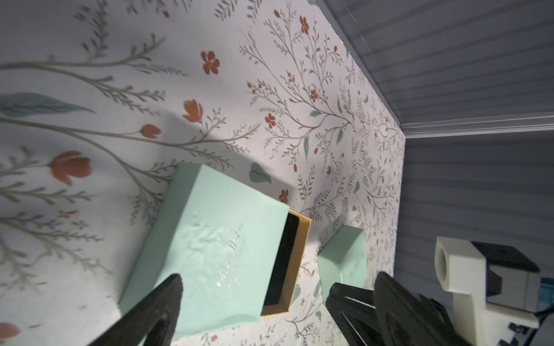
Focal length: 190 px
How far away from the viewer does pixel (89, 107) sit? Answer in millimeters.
~103 millimeters
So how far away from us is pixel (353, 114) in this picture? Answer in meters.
~0.352 meters
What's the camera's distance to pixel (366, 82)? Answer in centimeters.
~38.7 centimeters
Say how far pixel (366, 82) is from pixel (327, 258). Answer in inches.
~12.7 inches
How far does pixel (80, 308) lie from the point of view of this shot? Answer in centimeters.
~10.4 centimeters
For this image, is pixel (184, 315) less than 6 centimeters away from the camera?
no
